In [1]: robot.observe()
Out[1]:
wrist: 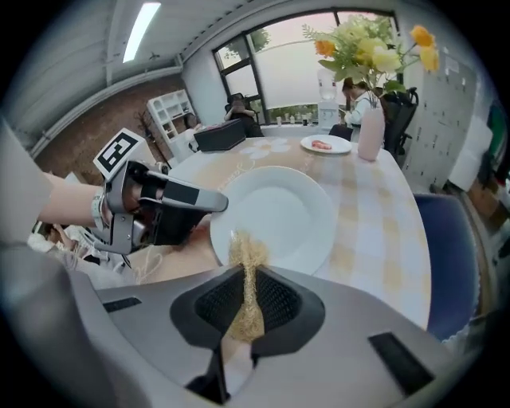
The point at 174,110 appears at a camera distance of 222 centimetres.
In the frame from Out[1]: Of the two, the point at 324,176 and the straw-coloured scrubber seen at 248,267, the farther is the point at 324,176.
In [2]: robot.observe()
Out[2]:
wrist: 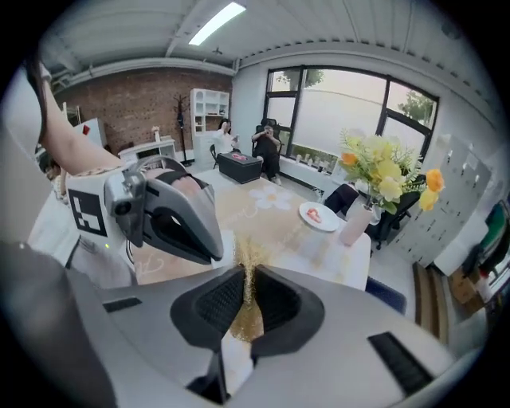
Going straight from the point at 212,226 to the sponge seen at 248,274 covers 6 centimetres.
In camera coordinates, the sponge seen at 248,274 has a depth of 10 centimetres.
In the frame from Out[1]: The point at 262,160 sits 32 centimetres from the camera.
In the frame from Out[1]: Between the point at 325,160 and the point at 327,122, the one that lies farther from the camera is the point at 327,122.
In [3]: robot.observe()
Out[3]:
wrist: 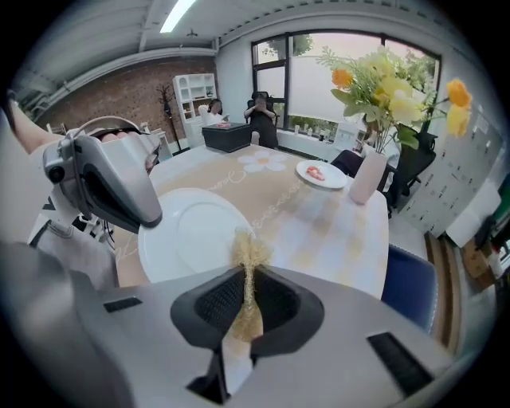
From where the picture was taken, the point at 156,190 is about 32 centimetres away.
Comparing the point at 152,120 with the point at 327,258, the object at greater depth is the point at 152,120.
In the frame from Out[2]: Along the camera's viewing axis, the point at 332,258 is 27 centimetres out.
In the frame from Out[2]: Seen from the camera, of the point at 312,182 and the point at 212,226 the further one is the point at 312,182.
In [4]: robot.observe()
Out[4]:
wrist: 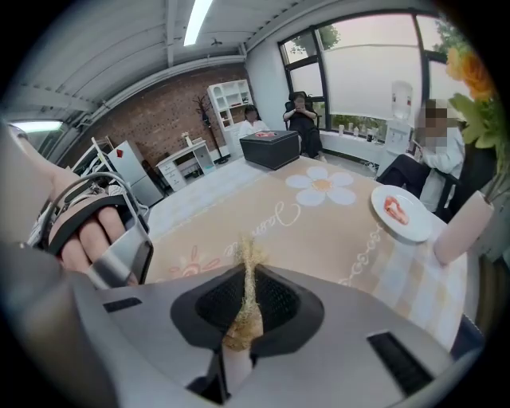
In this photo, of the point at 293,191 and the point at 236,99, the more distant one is the point at 236,99.
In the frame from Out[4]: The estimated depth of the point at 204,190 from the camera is 40 centimetres.
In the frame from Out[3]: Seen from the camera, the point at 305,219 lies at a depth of 22 centimetres.
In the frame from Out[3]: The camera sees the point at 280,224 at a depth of 21 centimetres.
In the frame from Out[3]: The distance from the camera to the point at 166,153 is 234 centimetres.
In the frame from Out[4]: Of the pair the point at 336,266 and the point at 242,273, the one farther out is the point at 336,266.
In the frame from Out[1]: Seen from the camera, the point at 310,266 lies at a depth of 11 centimetres.
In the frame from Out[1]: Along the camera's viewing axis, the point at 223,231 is 14 centimetres out.
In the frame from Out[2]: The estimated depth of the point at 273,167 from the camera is 223 centimetres.
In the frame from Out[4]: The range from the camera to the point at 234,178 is 41 centimetres.
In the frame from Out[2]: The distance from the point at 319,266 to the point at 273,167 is 218 centimetres.
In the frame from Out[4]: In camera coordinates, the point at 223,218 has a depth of 27 centimetres.
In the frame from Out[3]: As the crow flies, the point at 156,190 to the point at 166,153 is 290 centimetres.
